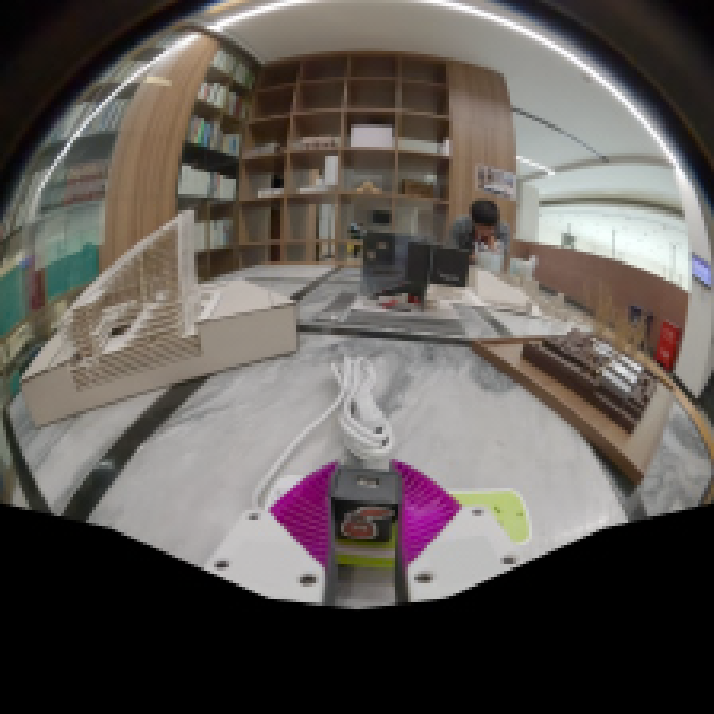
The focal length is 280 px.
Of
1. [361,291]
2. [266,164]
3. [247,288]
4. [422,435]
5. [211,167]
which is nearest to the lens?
[422,435]

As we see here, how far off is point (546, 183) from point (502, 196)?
5187 mm

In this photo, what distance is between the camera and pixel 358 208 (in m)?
5.633

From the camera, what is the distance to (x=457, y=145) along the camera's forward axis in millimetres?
2053

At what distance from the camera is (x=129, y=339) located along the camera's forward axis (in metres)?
0.289

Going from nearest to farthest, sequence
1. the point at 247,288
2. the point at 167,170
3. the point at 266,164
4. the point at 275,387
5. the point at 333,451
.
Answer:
1. the point at 333,451
2. the point at 275,387
3. the point at 247,288
4. the point at 167,170
5. the point at 266,164

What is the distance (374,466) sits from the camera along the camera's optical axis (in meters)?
0.253

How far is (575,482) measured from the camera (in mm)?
206

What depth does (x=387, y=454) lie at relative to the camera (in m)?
0.250

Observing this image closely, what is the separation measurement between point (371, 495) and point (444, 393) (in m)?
0.271

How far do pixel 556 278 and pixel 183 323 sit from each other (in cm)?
694.2

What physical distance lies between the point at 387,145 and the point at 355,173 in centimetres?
81.3

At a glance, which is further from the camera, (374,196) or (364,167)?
(364,167)

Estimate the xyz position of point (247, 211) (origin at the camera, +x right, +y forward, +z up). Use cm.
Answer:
(-125.7, 268.8, 164.2)

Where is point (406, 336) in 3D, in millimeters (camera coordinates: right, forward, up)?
(102, 578, 42)

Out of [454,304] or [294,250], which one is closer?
[454,304]

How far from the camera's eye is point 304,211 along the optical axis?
9.574ft

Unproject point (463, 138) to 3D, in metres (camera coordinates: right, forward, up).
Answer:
(1.083, 2.010, 2.220)

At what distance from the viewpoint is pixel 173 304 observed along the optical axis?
1.039ft

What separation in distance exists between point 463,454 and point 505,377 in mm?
224

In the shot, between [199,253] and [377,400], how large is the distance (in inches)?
95.06

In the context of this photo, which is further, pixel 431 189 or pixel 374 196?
pixel 431 189

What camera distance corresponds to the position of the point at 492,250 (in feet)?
4.940
